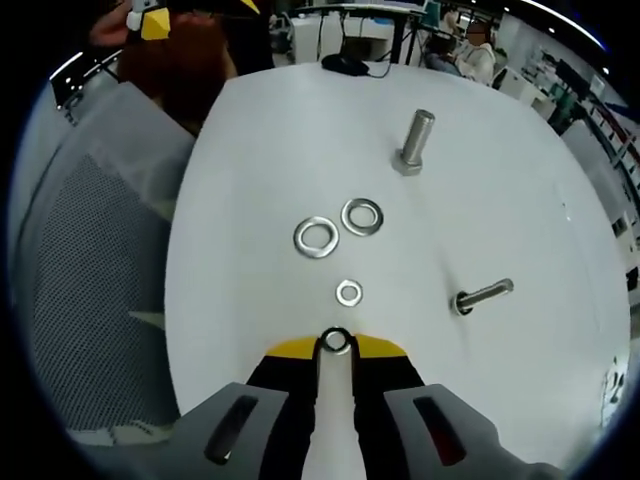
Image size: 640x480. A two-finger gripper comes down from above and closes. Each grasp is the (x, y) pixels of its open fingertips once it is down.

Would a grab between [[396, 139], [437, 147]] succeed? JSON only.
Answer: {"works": true}

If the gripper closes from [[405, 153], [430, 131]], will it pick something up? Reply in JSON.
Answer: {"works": true}

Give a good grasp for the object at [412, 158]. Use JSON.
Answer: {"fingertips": [[396, 132], [436, 149]]}

